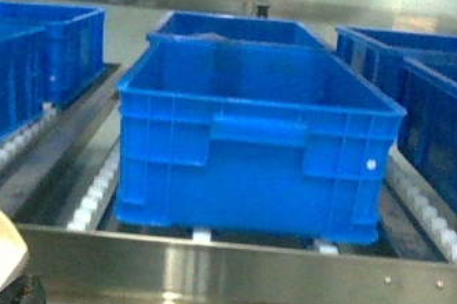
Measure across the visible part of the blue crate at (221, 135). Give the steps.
Physical span ≈ 29.1 cm
Edge pixels: (122, 127), (388, 149)
Span in pixels = √((388 - 122)² + (149 - 127)²) = 267 px
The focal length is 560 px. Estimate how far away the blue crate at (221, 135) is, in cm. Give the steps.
Depth = focal length · physical span / span in pixels = 560 · 29.1 / 267 = 61.0 cm
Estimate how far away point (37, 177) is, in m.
0.766
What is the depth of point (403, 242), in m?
0.623
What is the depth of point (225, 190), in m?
0.629
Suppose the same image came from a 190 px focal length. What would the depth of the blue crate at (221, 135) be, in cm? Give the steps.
Depth = focal length · physical span / span in pixels = 190 · 29.1 / 267 = 20.7 cm
